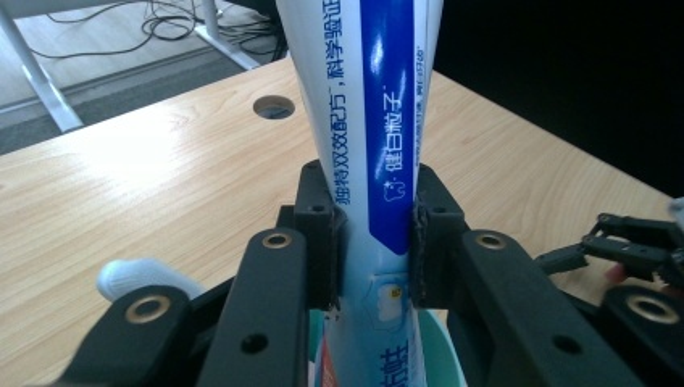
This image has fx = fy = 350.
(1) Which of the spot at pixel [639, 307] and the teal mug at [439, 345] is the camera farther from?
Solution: the teal mug at [439, 345]
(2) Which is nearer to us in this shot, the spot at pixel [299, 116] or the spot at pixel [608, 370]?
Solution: the spot at pixel [608, 370]
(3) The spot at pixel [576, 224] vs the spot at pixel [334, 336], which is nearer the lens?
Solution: the spot at pixel [334, 336]
